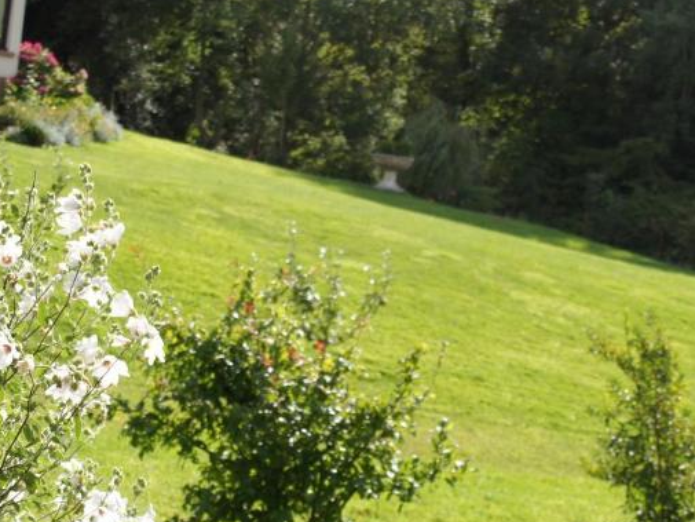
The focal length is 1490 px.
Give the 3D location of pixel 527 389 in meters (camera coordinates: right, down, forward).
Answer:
(1.87, 1.33, 15.61)

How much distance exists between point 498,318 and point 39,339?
48.1 feet

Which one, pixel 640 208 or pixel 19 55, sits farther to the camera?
pixel 640 208

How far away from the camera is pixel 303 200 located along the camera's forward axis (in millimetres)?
21757

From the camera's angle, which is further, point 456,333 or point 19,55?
point 19,55

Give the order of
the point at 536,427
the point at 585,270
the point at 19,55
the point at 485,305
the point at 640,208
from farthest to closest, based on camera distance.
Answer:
the point at 640,208 → the point at 19,55 → the point at 585,270 → the point at 485,305 → the point at 536,427

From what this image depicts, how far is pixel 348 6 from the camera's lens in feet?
118

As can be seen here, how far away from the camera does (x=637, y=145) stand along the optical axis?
36241 mm

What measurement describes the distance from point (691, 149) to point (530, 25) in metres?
6.12

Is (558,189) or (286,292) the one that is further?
(558,189)

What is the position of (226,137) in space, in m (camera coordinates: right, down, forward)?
(-3.13, -3.20, 38.49)

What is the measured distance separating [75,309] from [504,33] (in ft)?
124

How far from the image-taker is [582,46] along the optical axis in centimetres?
3845

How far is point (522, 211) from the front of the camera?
3766 centimetres

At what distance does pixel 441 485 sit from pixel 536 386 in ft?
11.6

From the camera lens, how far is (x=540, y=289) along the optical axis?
64.1 ft

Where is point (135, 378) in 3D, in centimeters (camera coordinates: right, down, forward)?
(-185, 102, 1294)

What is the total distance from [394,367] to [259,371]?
7306 mm

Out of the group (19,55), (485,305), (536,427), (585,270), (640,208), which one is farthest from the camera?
(640,208)

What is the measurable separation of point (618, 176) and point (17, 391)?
3413 centimetres

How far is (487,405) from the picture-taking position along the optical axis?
14.8 meters

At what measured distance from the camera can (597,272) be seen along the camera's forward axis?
21742 millimetres

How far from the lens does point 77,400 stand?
332 centimetres
